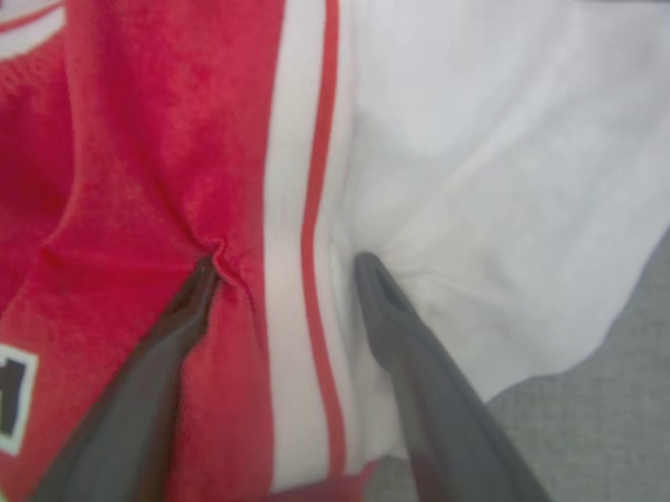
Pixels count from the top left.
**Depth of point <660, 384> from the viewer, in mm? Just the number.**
93

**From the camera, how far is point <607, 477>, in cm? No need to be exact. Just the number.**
10

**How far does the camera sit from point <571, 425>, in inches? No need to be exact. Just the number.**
4

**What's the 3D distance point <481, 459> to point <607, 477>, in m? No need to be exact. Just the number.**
0.07

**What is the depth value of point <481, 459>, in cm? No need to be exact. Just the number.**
6

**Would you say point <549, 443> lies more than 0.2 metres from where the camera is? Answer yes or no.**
no

